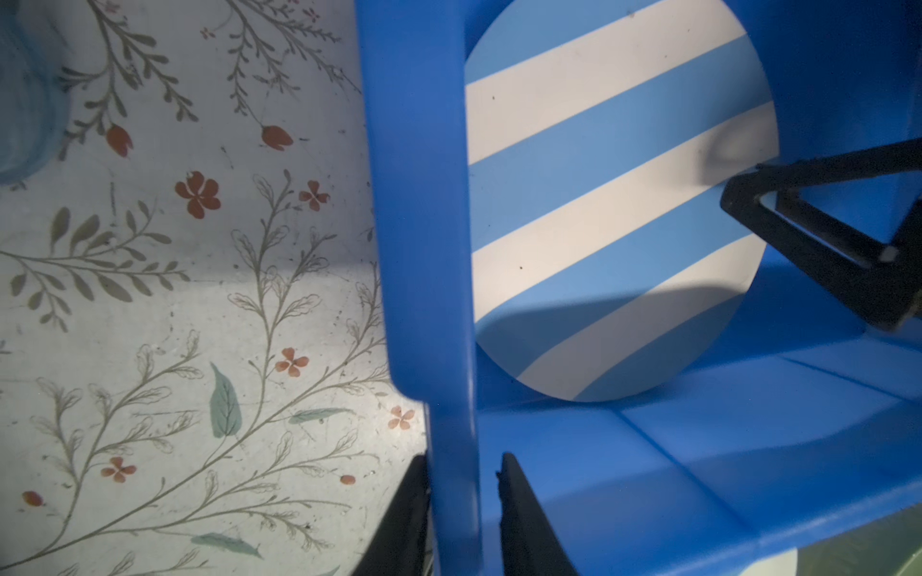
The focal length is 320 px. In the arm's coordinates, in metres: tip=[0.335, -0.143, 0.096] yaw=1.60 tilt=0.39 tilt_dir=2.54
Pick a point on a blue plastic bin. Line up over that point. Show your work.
Blue plastic bin: at (696, 476)
Spot straight below the gripper: (458, 475)
Error right in the image ≈ 0.104 m
Error up in the image ≈ -0.028 m
Image right, in the arm's axes = (cos(yaw), sin(yaw)) = (cos(1.60), sin(1.60)) = (-0.029, 1.000)
Image up, in the arm's axes = (-sin(yaw), cos(yaw)) = (-1.000, -0.029)
Move = error right · image right + error up · image up = 0.104 · (-0.029, 1.000) + (-0.028) · (-1.000, -0.029) = (0.025, 0.105) m
Goal = tip + move = (0.335, -0.143) + (0.025, 0.105) = (0.360, -0.038) m
Length of the move = √(0.025² + 0.105²) = 0.108 m
Lined up before the move (within 0.02 m)? 0.108 ≥ 0.02, so no
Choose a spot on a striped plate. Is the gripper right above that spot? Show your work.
Striped plate: at (622, 111)
Spot straight below the gripper: (458, 475)
Error right in the image ≈ 0.098 m
Error up in the image ≈ 0.120 m
Image right, in the arm's axes = (cos(yaw), sin(yaw)) = (cos(1.60), sin(1.60)) = (-0.029, 1.000)
Image up, in the arm's axes = (-sin(yaw), cos(yaw)) = (-1.000, -0.029)
Move = error right · image right + error up · image up = 0.098 · (-0.029, 1.000) + 0.120 · (-1.000, -0.029) = (-0.123, 0.095) m
Goal = tip + move = (0.335, -0.143) + (-0.123, 0.095) = (0.212, -0.048) m
Length of the move = √((-0.123)² + 0.095²) = 0.155 m
Lined up (within 0.02 m)? 0.155 ≥ 0.02, so no
